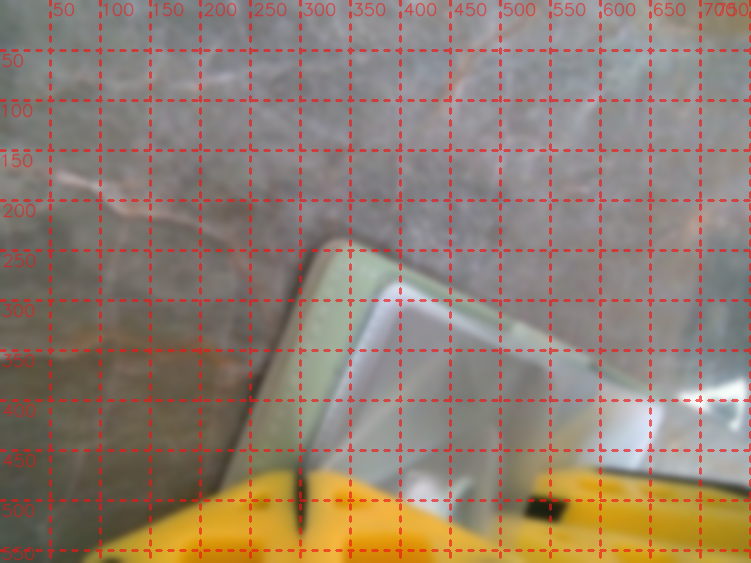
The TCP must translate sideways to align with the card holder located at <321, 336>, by 0.3 centimetres to the right.
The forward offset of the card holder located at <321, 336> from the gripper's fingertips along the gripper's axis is 0.9 centimetres.
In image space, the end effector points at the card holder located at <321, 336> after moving up.
